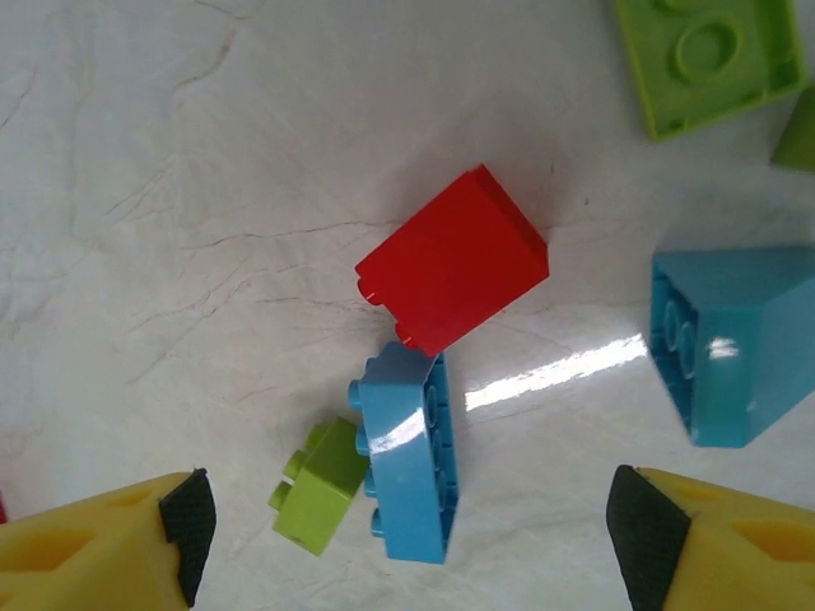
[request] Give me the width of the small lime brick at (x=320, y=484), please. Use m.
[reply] approx. 0.025 m
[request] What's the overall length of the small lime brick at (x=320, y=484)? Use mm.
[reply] approx. 44 mm
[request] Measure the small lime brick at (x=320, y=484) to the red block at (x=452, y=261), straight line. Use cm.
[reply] approx. 8.4 cm
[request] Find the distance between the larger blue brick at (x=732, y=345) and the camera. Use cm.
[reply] approx. 9.7 cm
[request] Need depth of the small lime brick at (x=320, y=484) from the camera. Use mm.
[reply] approx. 157 mm
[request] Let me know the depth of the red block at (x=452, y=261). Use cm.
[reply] approx. 12.2 cm
